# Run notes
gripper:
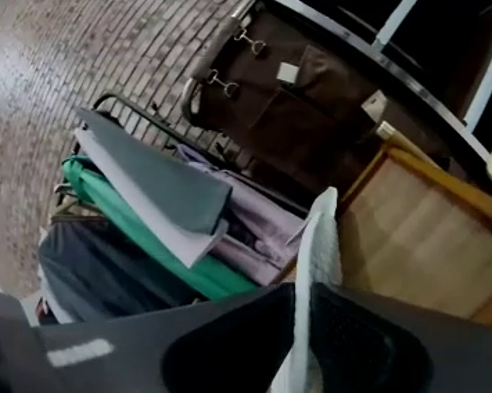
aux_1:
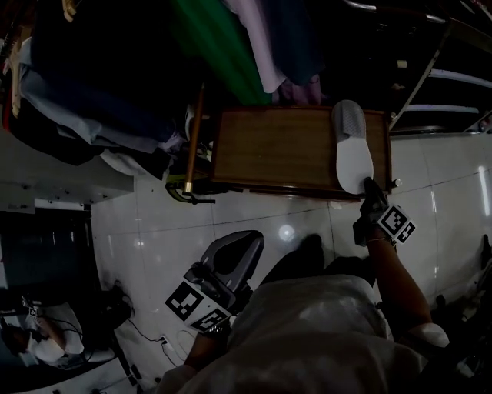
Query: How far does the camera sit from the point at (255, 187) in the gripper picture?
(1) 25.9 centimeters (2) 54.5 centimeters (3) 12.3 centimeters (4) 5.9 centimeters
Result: 2
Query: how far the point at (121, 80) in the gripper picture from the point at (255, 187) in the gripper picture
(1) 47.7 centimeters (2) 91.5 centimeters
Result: 2
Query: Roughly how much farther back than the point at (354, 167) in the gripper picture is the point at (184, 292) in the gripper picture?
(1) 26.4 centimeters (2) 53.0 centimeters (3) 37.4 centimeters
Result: 3
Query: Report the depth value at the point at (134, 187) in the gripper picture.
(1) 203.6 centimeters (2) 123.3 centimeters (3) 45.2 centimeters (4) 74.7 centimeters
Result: 3
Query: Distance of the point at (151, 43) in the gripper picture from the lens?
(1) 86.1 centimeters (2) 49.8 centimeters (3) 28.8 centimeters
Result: 1
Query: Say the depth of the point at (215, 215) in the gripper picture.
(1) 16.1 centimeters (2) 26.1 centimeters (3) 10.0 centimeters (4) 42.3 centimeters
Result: 4
